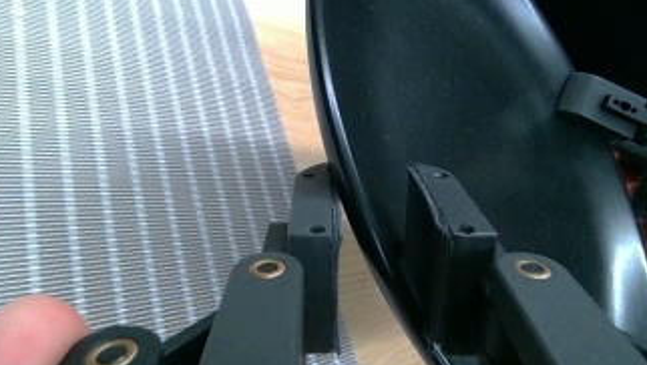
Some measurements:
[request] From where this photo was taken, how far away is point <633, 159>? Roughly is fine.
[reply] 10 in
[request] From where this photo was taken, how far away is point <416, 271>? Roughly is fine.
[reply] 4 in
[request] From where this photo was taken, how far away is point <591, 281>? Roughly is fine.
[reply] 7 in
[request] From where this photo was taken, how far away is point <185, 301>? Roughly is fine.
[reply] 7 in
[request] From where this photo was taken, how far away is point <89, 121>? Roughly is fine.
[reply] 7 in
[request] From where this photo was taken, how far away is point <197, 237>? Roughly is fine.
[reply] 8 in
